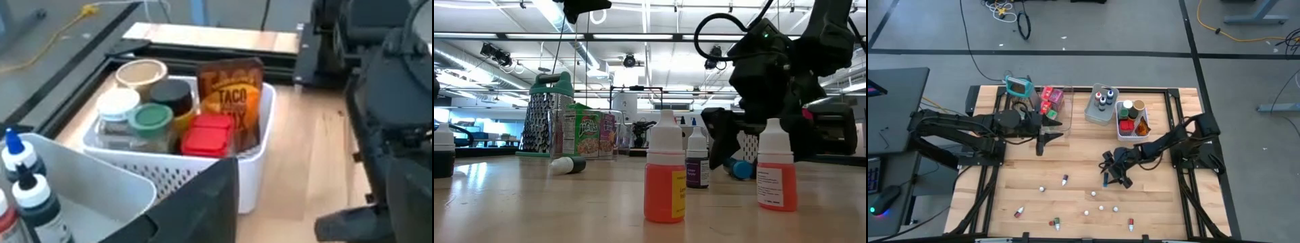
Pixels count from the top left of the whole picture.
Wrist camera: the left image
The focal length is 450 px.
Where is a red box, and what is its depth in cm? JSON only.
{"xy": [208, 133], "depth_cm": 47.1}
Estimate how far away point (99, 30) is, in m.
2.786
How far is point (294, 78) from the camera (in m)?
0.684
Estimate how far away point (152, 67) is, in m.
0.524
